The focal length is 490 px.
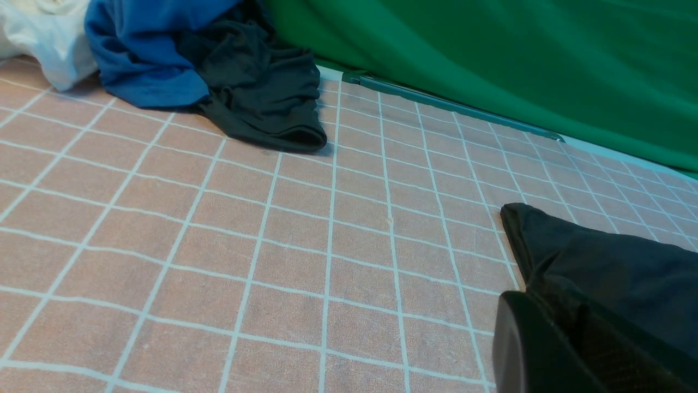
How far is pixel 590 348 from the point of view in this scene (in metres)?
0.092

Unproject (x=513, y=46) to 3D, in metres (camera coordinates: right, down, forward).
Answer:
(0.199, -0.191, 0.604)

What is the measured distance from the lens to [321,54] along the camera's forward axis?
24.00 inches

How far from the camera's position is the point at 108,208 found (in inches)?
12.16

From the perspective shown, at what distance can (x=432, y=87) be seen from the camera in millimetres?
627

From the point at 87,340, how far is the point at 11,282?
0.175ft

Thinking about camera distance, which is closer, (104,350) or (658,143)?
(104,350)

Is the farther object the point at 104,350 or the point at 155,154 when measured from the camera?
the point at 155,154

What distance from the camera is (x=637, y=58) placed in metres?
0.616

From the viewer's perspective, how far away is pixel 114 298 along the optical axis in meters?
0.257

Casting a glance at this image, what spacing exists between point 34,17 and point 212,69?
14.3cm

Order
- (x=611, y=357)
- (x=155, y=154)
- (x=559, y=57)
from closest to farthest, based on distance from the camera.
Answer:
(x=611, y=357)
(x=155, y=154)
(x=559, y=57)

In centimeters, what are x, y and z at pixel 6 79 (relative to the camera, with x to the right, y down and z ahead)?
(-27.2, -9.7, 39.0)

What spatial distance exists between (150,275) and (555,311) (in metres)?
0.233

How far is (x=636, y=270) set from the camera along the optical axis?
35.6cm

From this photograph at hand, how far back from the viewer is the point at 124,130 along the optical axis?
1.249ft

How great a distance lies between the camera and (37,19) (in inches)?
14.92

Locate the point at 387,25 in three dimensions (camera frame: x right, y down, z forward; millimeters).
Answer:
(44, -210, 585)

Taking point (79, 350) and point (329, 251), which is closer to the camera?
point (79, 350)

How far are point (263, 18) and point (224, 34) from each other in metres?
0.080

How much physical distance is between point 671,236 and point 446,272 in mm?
302

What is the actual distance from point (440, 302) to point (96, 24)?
0.339m

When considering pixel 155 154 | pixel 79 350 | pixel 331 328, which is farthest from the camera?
pixel 155 154
